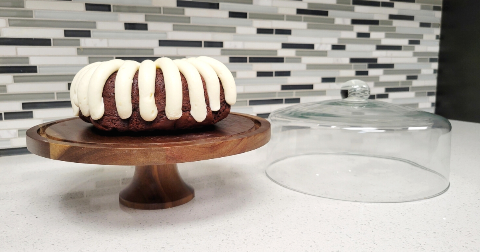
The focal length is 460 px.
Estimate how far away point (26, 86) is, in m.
0.874
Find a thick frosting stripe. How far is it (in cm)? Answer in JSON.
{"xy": [194, 89], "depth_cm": 56.0}
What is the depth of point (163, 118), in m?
0.562
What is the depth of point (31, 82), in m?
0.878
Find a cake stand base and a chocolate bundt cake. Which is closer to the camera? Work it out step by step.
Cake stand base: at (156, 189), depth ≈ 61.9 cm
Chocolate bundt cake: at (153, 93), depth ≈ 54.7 cm
Compare the depths: 54.7 < 61.9
Closer: chocolate bundt cake
